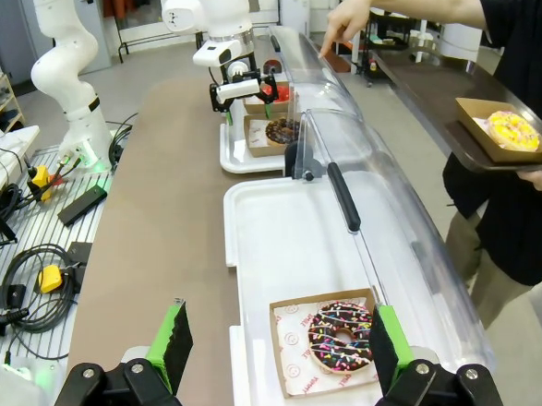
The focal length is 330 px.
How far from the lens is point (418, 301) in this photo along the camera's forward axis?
0.447 m

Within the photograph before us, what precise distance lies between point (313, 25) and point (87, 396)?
451.9 cm

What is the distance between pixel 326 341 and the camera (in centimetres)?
37.5

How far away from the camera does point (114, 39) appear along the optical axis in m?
3.692

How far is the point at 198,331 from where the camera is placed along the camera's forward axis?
0.431 m

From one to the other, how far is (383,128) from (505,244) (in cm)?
193.6

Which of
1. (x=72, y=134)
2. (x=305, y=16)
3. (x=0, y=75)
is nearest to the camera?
(x=72, y=134)

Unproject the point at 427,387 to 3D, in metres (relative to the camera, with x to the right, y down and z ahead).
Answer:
(0.050, 0.057, 0.086)

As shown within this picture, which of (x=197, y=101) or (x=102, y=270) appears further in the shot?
(x=197, y=101)

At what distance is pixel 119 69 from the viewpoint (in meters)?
3.506

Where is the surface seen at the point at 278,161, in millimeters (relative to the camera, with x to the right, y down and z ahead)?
(15, -83, 661)

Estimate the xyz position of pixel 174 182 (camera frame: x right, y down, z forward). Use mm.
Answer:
(-196, -43, 659)

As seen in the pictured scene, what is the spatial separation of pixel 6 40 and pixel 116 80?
7.601 feet

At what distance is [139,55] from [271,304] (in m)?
4.259

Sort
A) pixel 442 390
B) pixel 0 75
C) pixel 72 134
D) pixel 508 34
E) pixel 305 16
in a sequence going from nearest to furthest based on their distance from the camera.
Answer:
pixel 442 390 → pixel 508 34 → pixel 72 134 → pixel 0 75 → pixel 305 16

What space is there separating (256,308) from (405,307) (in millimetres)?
216

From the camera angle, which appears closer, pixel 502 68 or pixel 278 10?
pixel 502 68

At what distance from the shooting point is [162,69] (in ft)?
10.865

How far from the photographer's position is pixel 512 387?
1.035 meters

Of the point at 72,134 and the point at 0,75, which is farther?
the point at 0,75

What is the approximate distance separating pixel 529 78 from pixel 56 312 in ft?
3.385

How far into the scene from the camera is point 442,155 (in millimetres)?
2145

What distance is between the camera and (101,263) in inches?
20.39
